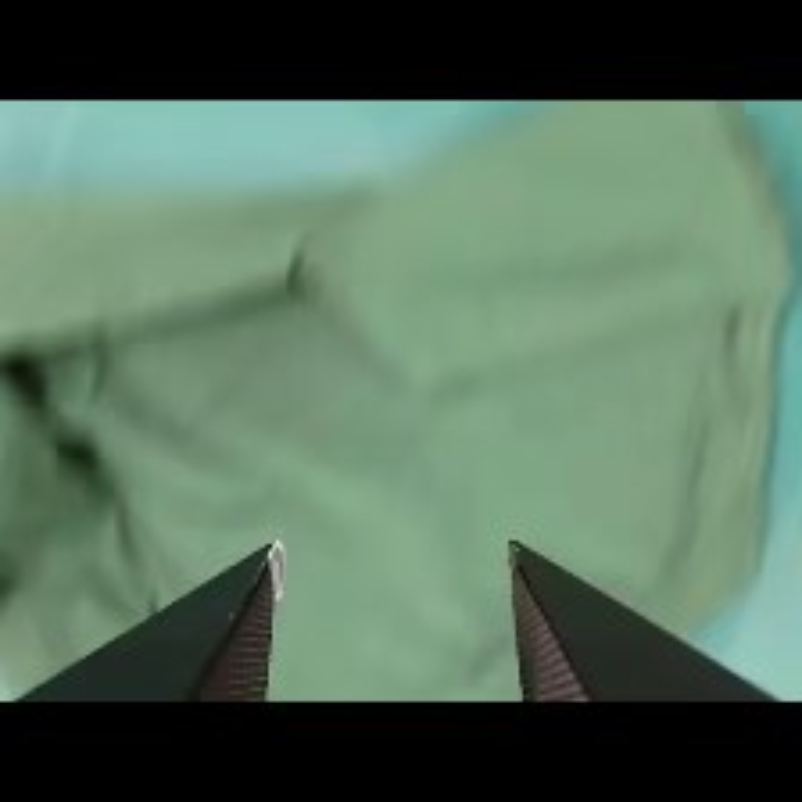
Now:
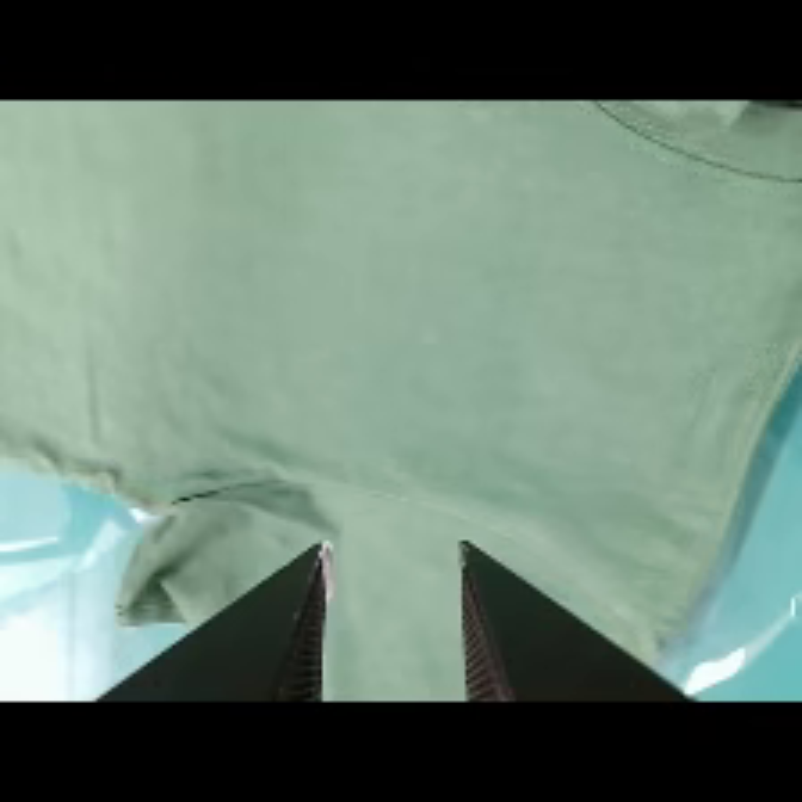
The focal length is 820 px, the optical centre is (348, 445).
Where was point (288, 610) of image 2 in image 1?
on the gripper
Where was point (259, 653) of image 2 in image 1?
on the gripper
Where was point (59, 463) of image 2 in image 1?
out of view
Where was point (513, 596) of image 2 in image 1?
on the gripper
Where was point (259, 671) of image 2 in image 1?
on the gripper
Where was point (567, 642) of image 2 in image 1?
on the gripper
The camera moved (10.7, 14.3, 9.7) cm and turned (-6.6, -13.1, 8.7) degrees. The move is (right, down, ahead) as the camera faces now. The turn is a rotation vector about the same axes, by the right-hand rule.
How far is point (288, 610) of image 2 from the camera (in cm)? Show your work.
Match in image 1: it moves with the camera, so can't triangulate
Estimated depth ≈ 13.4 cm
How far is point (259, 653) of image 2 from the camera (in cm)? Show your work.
Match in image 1: it moves with the camera, so can't triangulate
Estimated depth ≈ 11.9 cm
